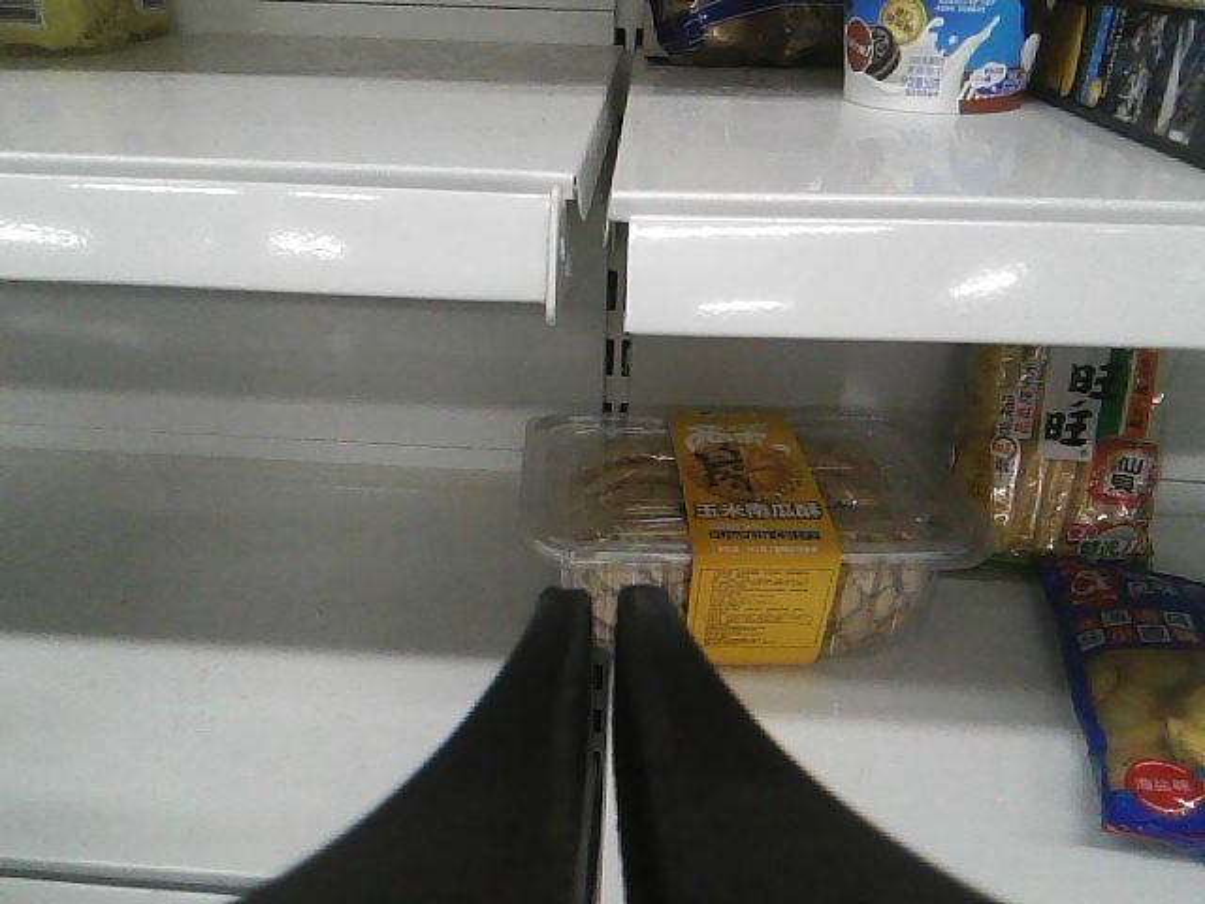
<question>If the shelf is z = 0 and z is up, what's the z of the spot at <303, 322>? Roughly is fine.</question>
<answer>11 centimeters</answer>
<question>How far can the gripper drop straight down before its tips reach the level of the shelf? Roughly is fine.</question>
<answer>27 centimeters</answer>
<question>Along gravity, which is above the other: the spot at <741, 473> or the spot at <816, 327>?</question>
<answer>The spot at <816, 327></answer>
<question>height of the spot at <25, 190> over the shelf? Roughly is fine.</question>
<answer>29 centimeters</answer>
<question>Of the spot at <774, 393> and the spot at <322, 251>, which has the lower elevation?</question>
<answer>The spot at <774, 393></answer>
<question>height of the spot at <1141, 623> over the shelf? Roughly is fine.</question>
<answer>3 centimeters</answer>
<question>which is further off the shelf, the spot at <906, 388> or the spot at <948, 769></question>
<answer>The spot at <906, 388></answer>
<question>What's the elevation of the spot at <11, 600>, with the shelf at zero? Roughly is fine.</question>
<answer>0 centimeters</answer>
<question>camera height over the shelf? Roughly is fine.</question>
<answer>35 centimeters</answer>
